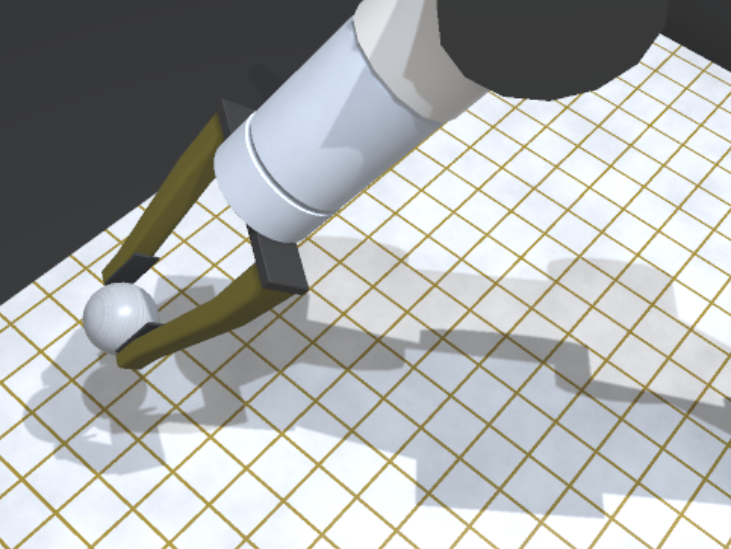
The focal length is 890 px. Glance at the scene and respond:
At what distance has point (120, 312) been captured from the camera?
46.4cm

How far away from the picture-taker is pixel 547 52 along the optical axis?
1.018 feet

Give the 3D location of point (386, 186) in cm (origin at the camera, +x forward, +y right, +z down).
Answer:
(72.3, 1.7, -7.1)

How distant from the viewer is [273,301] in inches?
15.76

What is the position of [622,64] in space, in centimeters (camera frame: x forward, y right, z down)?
(31.3, 9.0, -7.4)

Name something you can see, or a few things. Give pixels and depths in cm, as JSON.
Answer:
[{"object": "ball", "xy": [117, 315], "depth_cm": 46.3}]

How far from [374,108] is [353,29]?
3.2 cm

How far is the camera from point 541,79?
0.320 metres

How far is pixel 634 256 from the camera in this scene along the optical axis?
0.696 metres

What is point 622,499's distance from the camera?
57.7 cm

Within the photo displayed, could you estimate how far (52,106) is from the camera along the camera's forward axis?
186.3 cm

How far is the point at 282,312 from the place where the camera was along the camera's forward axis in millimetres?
646
